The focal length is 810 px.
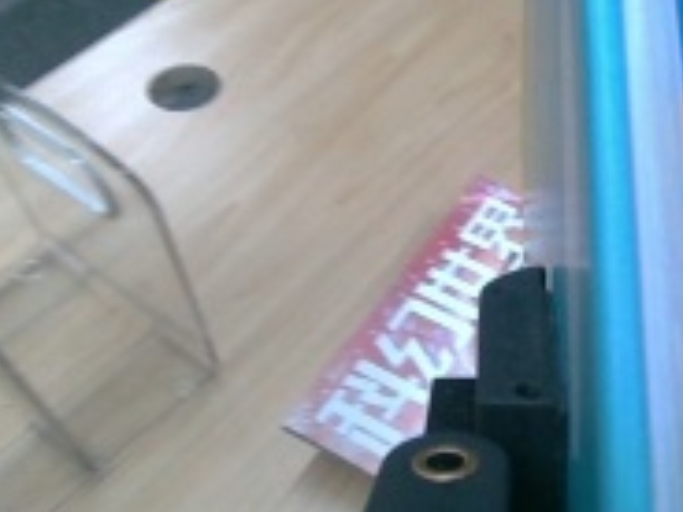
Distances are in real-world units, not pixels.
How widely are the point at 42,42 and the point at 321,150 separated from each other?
1.214m

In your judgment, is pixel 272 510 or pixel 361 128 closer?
pixel 272 510

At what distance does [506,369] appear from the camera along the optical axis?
0.085 m

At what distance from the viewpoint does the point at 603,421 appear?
61 mm

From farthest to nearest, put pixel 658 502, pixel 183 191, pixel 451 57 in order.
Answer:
pixel 451 57 > pixel 183 191 > pixel 658 502

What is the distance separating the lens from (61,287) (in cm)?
49.5

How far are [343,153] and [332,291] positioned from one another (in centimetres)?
11.4

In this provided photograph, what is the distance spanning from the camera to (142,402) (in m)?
0.444

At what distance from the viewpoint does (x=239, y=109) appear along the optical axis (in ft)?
1.911

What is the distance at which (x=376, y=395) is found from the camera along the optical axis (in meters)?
0.385

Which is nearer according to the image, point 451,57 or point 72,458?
point 72,458

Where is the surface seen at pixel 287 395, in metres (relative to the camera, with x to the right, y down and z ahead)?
(-0.027, 0.074, 0.439)

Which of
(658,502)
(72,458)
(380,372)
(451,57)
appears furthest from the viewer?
(451,57)

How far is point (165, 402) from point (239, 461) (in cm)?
5.4

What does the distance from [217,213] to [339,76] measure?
0.149 metres

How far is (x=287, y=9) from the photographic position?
2.143 feet

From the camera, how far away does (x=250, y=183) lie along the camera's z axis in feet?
1.765

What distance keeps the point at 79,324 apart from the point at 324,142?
7.57 inches

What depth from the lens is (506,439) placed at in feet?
0.260

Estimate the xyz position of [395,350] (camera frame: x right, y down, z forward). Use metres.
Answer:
(0.028, 0.047, 0.399)

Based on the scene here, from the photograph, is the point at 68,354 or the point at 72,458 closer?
the point at 72,458

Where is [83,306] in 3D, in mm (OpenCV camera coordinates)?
(-141, 29, 487)

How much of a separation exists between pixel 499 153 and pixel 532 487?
0.480 metres
